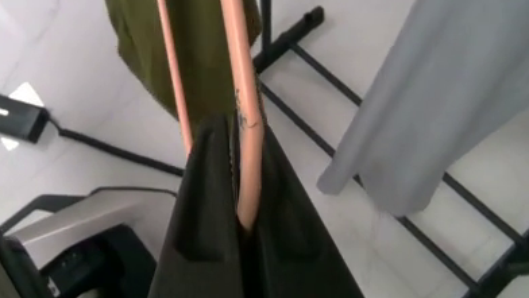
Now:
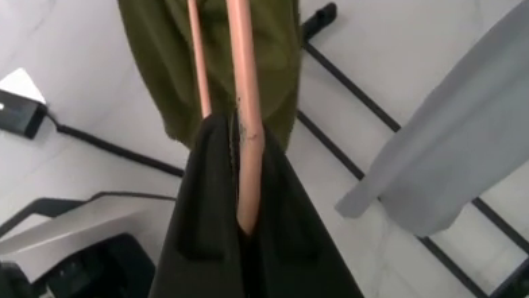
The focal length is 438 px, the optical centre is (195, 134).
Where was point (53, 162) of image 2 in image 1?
[55, 163]
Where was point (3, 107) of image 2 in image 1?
[7, 113]
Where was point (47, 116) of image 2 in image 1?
[50, 121]
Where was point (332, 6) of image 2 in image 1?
[319, 9]
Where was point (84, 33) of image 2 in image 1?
[83, 41]
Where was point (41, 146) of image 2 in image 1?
[44, 149]
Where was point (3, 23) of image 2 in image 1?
[7, 35]
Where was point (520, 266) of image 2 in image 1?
[505, 252]
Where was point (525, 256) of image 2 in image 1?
[510, 243]
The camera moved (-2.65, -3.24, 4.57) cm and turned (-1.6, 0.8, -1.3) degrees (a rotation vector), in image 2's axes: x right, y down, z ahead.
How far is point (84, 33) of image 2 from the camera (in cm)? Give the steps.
Same point in image 1: (83, 41)
Lens distortion: small
Corrected for the turn = (83, 41) rotated by (1.6, -0.8, 1.3) degrees = (78, 25)
Shift in y = 25 − 33 = -8 px, too small to triangulate
Estimated depth ≈ 122.5 cm
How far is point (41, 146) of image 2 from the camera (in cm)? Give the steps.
Same point in image 1: (44, 149)
Lens distortion: small
Corrected for the turn = (44, 149) rotated by (1.6, -0.8, 1.3) degrees = (37, 133)
Shift in y = 133 − 146 = -13 px
Pixels from centre = 133 − 134 = -1 px
Depth = (focal length × move down − pixels from centre × move ahead) ÷ shift = (438 × (-3.24) − (-1) × 4.57) ÷ (-13) = (-1419.12 − (-4.57)) ÷ (-13) = -1414.55 ÷ (-13) = 108.8 cm
